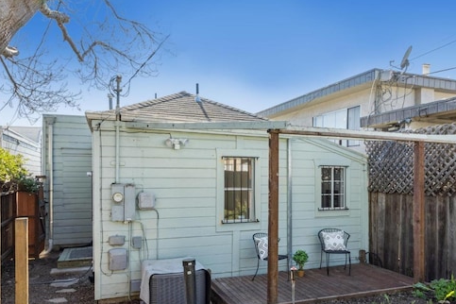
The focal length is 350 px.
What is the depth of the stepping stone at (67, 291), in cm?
616.8
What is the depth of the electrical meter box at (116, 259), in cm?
533.8
